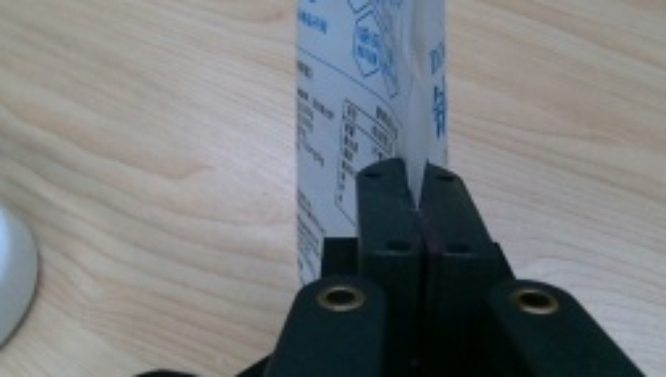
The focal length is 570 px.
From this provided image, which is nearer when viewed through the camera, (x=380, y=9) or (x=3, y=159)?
(x=380, y=9)

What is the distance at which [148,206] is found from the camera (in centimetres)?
25.6

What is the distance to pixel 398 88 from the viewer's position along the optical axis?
122mm

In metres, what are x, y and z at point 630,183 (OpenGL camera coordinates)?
(0.134, 0.002, -0.251)

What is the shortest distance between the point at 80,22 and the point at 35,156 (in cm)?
8.3

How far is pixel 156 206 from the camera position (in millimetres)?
256

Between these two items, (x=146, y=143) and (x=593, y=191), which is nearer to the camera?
(x=593, y=191)

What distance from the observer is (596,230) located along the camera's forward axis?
0.242 m

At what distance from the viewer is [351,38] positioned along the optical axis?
0.124m

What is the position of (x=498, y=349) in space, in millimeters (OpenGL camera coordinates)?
(20, -20, -69)

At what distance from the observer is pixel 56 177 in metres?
0.265

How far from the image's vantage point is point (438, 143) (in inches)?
4.73

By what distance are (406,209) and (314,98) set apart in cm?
5.5

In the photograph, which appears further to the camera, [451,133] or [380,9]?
[451,133]

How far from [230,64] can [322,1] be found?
0.574 feet

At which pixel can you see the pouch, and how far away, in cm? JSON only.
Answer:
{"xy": [367, 72], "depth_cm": 12.6}

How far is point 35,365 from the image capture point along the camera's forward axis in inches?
8.90

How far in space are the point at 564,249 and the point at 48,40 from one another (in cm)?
27.5
